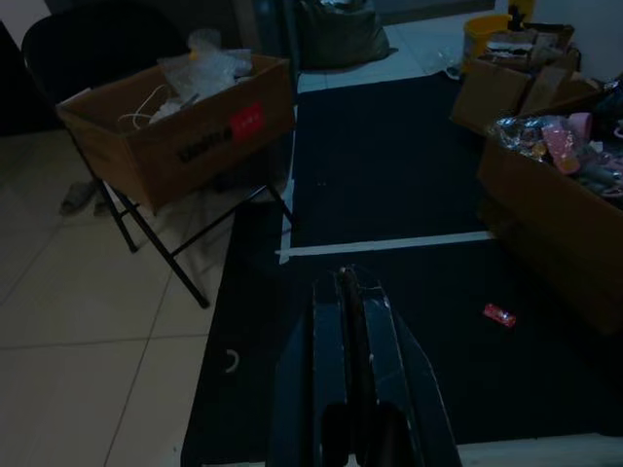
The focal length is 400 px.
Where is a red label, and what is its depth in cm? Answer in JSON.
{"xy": [247, 122], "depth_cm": 90.3}
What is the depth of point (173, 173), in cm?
81.9
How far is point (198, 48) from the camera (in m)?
1.02
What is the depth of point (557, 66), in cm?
128.1
